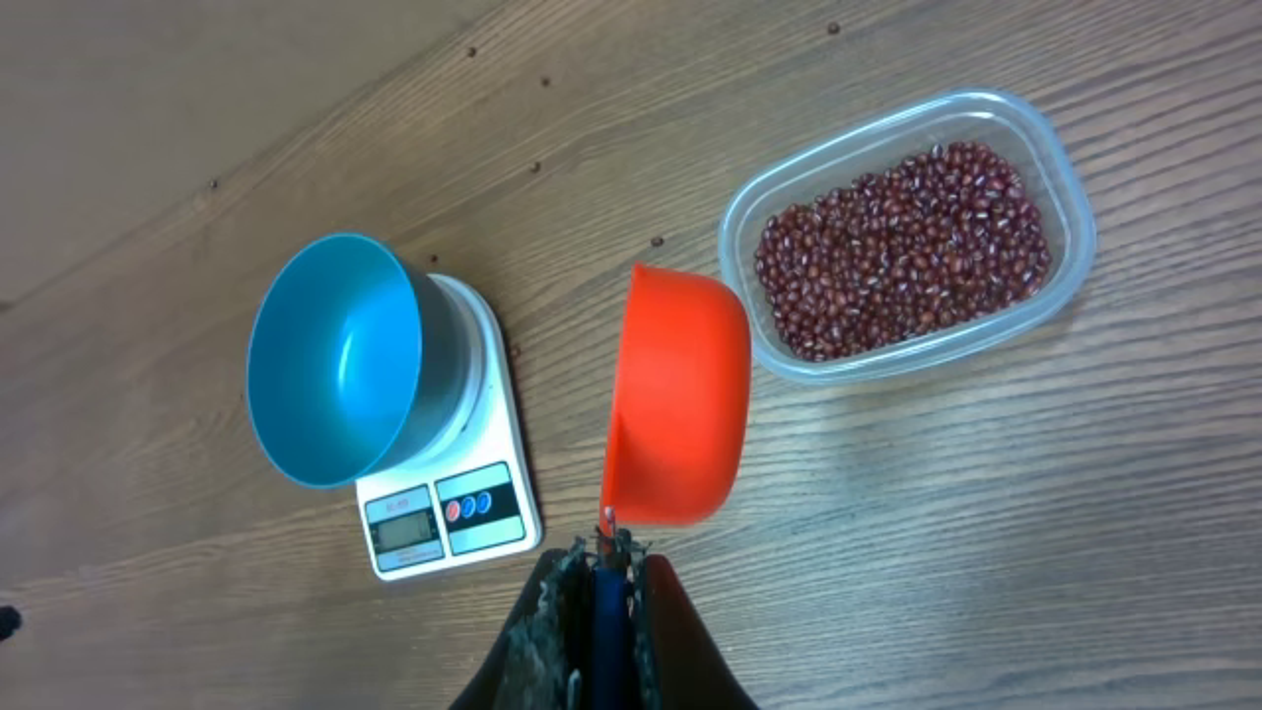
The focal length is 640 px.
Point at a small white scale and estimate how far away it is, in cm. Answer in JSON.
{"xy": [448, 513], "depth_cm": 46.0}
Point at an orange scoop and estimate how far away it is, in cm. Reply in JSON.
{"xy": [681, 385], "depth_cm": 11.0}
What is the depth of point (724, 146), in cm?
42.2
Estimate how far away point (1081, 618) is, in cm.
30.5
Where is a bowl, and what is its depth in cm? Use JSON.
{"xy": [975, 115], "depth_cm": 29.9}
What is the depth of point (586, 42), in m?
0.485
